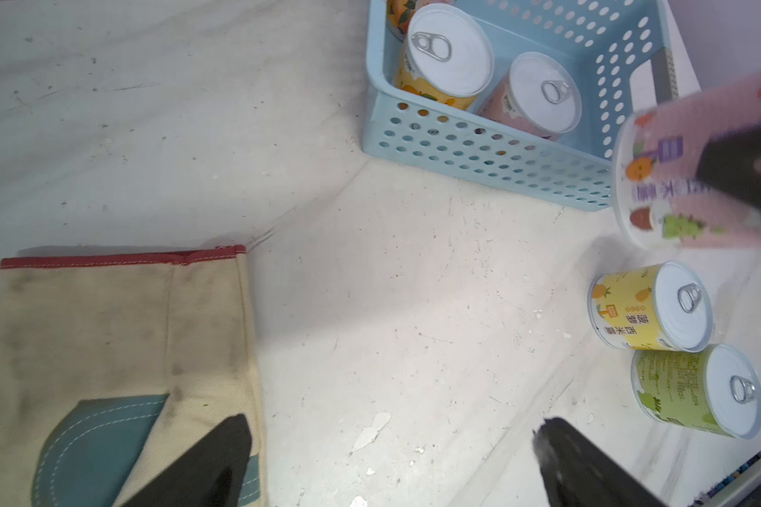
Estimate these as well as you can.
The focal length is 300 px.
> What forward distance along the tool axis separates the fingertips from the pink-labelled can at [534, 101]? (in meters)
Approx. 0.223m.
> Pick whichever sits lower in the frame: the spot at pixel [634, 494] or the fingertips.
The spot at pixel [634, 494].
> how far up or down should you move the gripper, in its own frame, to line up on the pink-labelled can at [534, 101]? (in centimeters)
Up: 8.8cm.
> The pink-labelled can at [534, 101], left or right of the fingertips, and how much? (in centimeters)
Right: 11.6cm.
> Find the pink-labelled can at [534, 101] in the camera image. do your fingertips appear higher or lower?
Lower.
